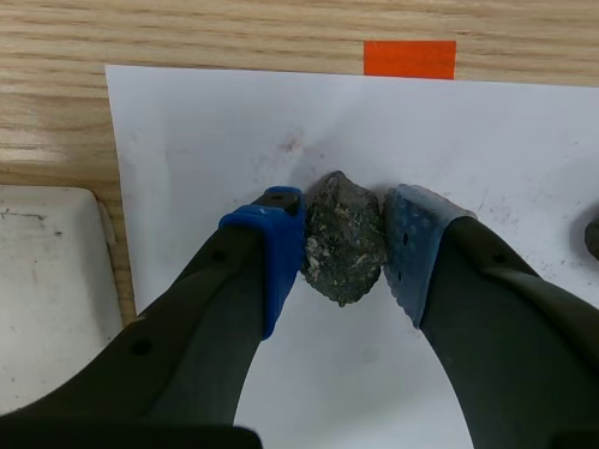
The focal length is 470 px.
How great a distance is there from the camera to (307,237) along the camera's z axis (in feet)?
0.438

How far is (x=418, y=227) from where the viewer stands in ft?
0.381

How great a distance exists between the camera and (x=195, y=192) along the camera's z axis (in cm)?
11.8

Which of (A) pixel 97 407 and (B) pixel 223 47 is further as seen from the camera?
(B) pixel 223 47

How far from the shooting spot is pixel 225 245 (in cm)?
10.7

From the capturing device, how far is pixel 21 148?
0.373 feet

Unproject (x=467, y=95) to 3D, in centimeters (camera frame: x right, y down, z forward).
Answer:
(3.8, -2.9, 10.5)

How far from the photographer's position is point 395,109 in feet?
0.351

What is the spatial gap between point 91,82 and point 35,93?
0.014 meters

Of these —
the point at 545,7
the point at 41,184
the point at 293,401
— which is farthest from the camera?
the point at 293,401

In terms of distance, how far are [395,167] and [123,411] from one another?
7.8cm

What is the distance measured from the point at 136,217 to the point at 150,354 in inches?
2.11

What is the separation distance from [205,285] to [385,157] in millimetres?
52

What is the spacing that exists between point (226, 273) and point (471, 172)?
0.063m

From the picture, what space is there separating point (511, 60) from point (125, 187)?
9.5 cm

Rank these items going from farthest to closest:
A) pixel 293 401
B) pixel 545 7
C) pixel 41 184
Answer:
pixel 293 401 > pixel 41 184 > pixel 545 7

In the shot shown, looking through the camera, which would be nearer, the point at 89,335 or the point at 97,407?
the point at 97,407

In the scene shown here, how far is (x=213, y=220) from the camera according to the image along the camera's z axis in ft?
0.399

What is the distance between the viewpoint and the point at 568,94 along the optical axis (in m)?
0.104

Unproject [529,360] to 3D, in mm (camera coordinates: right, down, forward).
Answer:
(41, 24, 84)

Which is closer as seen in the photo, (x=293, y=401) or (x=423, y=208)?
(x=423, y=208)

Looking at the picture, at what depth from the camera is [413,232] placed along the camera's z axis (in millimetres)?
119

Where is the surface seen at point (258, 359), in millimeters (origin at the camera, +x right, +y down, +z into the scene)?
(-12, 41, 144)
